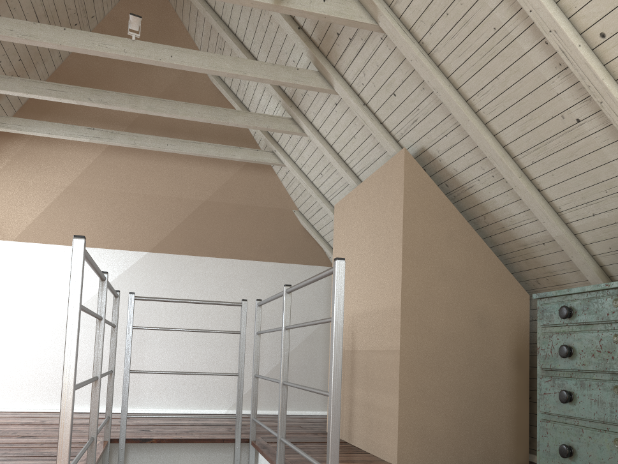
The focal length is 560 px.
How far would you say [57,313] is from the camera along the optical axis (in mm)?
4313

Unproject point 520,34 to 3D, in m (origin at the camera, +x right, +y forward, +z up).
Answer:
(0.72, 2.02, 0.67)

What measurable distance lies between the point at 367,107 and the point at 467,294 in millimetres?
1079

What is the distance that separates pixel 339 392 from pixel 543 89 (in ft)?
4.26

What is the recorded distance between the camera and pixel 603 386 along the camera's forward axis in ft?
5.59

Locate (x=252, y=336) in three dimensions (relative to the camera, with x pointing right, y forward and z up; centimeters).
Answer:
(-47, 466, -88)

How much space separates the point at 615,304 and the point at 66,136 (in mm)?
3400

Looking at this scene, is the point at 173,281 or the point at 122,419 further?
the point at 173,281

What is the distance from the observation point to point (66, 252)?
4.43 metres

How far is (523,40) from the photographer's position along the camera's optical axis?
2.02 m

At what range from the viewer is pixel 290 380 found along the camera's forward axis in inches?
184

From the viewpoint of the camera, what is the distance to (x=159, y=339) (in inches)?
176

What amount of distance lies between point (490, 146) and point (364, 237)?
1.03 m

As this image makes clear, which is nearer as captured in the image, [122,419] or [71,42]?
[71,42]

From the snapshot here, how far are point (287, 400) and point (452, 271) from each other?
2393mm

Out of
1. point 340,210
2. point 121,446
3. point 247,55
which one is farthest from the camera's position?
point 340,210

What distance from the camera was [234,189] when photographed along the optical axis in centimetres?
451

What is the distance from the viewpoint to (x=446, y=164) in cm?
279

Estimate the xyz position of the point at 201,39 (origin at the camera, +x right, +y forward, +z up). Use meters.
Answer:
(-0.71, 3.91, 1.26)

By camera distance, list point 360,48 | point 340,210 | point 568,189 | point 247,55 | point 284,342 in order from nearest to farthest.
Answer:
point 568,189, point 284,342, point 360,48, point 247,55, point 340,210

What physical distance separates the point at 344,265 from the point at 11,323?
3.41 metres

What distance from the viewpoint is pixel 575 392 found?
1.82 metres

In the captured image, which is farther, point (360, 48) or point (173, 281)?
point (173, 281)
